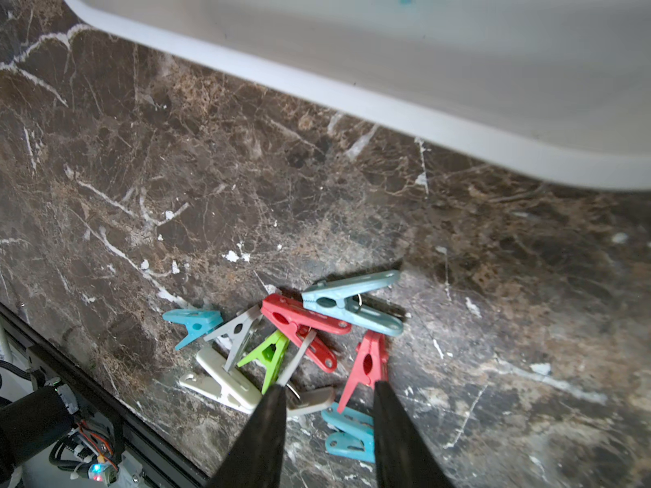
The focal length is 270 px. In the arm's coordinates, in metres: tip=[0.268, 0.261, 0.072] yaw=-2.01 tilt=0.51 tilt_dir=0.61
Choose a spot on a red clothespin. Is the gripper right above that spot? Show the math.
Red clothespin: at (368, 371)
Going straight down, the gripper lands at: (372, 330)
Error right in the image: about -0.002 m
Error up in the image: about -0.024 m
Image right, in the arm's axes = (cos(yaw), sin(yaw)) = (cos(-2.01), sin(-2.01)) = (-0.425, -0.905)
Image up, in the arm's axes = (-sin(yaw), cos(yaw)) = (0.905, -0.425)
Move = error right * image right + error up * image up = -0.002 * (-0.425, -0.905) + (-0.024) * (0.905, -0.425) = (-0.021, 0.012) m
Goal = tip + move = (0.268, 0.261) + (-0.021, 0.012) = (0.247, 0.273) m
Length of the move = sqrt((-0.021)^2 + 0.012^2) = 0.024 m
Lined up (within 0.02 m)? 0.024 >= 0.02, so no
